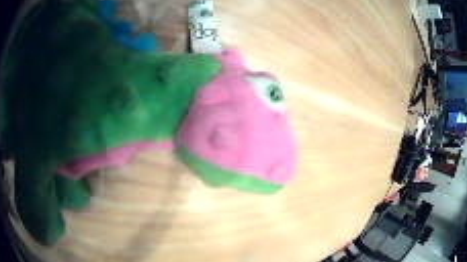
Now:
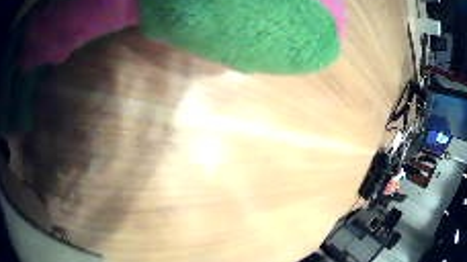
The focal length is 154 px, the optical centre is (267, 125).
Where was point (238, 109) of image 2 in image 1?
[319, 85]
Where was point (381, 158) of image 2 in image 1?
[409, 140]
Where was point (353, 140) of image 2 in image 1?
[385, 115]
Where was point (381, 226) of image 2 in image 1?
[413, 221]
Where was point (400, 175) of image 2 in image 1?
[427, 161]
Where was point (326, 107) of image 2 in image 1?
[365, 86]
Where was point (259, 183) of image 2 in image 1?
[329, 144]
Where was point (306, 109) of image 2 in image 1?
[354, 87]
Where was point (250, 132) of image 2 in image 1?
[325, 101]
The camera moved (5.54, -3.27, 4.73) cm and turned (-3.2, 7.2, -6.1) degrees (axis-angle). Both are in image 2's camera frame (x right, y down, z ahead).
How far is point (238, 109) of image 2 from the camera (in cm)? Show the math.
In image 1: (319, 85)
Lens distortion: small
Corrected for the turn = (319, 85) rotated by (3.2, -7.2, 6.1) degrees = (303, 82)
Shift in x = 303 - 238 = 65 px
Pixels from centre = 303 - 267 = 36 px
Depth = (focal length * move right - pixels from centre * move ahead) / shift = (154 * 5.54 - 36 * 4.73) / 65 = (853.16 - 170.28) / 65 = 682.88 / 65 = 10.5 cm
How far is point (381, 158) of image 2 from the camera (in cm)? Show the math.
In image 1: (409, 140)
Lens distortion: too large to triangulate
Depth ~ 46.5 cm
